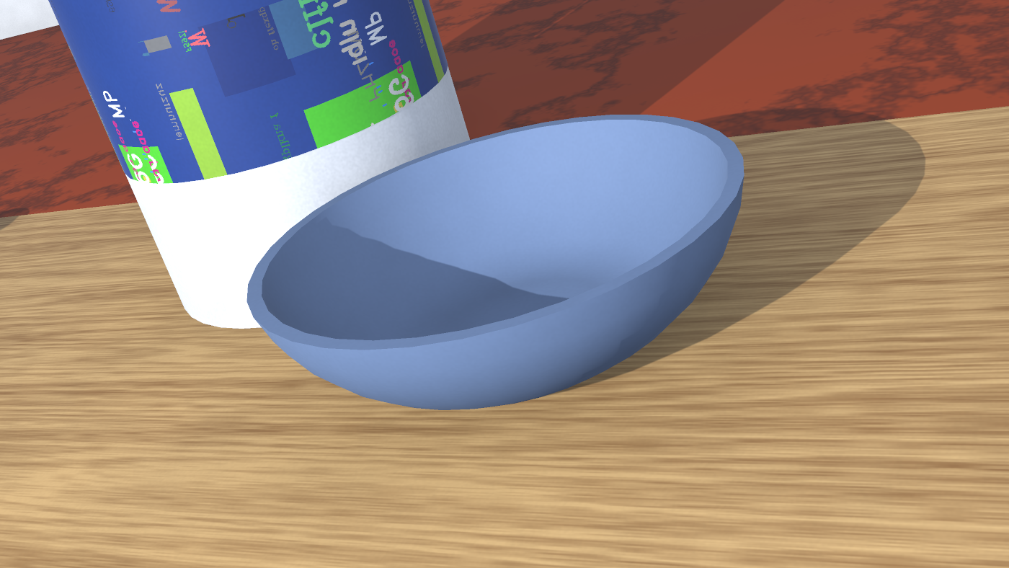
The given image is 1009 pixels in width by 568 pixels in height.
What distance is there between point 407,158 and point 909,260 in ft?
0.385

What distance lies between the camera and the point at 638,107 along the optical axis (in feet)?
1.184

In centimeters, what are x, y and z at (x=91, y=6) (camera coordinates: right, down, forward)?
(-9.1, -6.1, 25.5)

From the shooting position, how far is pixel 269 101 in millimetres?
258

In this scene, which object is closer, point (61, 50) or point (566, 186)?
point (566, 186)

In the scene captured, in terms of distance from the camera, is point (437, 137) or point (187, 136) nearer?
point (187, 136)

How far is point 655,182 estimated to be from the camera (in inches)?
9.96

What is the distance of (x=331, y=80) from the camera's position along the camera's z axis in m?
0.261

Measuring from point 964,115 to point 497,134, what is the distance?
0.115 meters

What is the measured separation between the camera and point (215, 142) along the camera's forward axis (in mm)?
262

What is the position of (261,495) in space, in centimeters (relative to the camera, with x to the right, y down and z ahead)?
(-4.5, 3.9, 21.6)

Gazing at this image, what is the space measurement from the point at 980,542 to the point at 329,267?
0.147 metres

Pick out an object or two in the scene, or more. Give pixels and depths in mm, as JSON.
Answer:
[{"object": "bowl", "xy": [504, 261], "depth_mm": 266}]

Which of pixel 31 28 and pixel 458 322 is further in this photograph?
pixel 31 28

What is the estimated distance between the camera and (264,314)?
0.215 meters

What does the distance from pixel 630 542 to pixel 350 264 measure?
0.353ft

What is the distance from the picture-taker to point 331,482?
21.3 cm

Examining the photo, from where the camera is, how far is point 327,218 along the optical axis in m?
0.258
